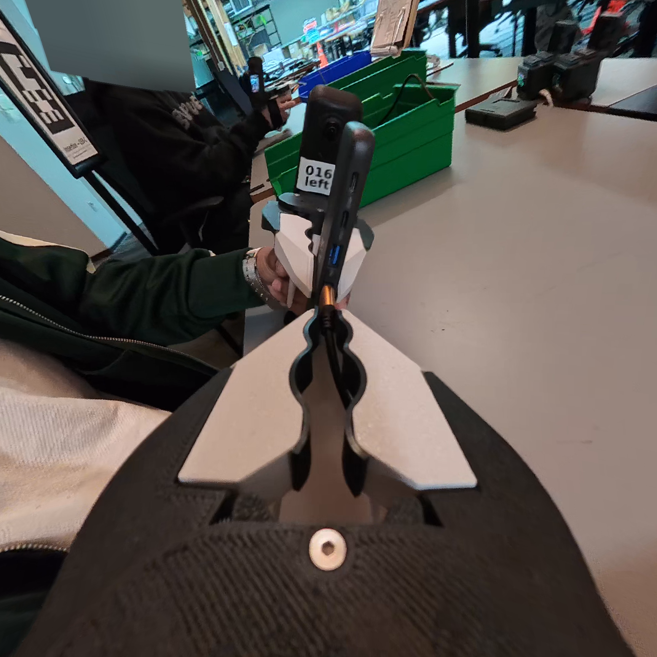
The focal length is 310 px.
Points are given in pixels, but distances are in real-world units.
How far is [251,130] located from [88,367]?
98.6 cm

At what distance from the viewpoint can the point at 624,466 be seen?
16.9cm

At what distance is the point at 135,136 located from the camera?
3.030 ft

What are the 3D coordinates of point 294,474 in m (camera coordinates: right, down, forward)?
(-0.008, 0.034, 0.071)

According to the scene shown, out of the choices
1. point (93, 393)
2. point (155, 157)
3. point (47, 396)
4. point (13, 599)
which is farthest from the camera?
point (155, 157)

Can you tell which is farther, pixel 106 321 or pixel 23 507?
pixel 106 321

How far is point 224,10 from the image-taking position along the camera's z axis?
198.91 inches

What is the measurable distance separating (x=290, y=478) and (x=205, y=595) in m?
0.029

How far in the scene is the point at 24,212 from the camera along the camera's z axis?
3.201 metres

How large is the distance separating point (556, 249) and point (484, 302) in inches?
3.74

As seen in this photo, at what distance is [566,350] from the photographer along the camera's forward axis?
0.227 m

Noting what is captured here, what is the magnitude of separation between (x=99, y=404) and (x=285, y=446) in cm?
27.3

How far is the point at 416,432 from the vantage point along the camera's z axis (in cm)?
7.4

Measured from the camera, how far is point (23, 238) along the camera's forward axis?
34.4cm

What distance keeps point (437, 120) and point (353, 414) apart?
0.519 metres

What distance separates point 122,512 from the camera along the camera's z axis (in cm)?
5.7

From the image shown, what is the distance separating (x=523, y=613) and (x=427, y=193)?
511 millimetres

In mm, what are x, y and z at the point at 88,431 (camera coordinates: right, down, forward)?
(-195, 84, 248)

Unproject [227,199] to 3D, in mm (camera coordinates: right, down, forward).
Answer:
(-340, -434, 1051)

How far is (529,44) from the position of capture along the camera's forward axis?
252.6 cm

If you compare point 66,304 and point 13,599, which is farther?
point 66,304

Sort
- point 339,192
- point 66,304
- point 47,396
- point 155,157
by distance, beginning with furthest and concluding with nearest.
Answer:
point 155,157 > point 66,304 > point 47,396 > point 339,192

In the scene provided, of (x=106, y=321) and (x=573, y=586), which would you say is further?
(x=106, y=321)
